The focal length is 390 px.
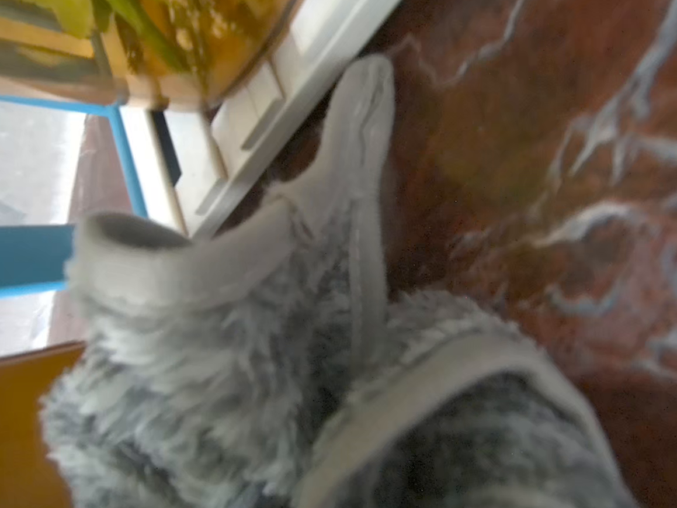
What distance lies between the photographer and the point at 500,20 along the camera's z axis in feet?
0.233

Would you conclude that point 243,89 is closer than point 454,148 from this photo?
No

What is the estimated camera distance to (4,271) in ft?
0.406

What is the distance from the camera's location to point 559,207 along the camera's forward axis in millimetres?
67

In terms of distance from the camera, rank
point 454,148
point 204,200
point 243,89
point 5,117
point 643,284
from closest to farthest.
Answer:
point 643,284, point 454,148, point 243,89, point 204,200, point 5,117

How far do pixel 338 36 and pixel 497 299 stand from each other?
0.061 meters

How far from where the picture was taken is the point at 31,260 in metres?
0.129

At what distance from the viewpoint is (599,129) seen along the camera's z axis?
62 millimetres

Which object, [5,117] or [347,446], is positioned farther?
[5,117]

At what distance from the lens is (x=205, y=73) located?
0.342 ft

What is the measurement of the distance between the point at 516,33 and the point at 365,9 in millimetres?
30

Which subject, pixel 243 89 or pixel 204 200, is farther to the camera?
pixel 204 200

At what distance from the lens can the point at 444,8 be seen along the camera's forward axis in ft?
0.258

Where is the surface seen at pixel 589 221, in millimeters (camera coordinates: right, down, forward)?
(42, -5, 64)

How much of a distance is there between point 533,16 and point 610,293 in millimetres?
47

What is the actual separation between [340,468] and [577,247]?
0.053 meters

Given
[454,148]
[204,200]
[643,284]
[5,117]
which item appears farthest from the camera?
[5,117]

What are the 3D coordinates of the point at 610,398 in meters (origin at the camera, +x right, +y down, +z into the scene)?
(0.046, 0.023, 0.065)

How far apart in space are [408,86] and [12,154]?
1.116 feet

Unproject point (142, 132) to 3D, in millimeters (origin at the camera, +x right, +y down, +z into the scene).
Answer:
(-73, -42, 150)

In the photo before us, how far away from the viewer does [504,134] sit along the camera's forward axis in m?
0.072

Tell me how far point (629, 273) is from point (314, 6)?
0.255ft

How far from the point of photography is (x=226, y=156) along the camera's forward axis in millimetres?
118
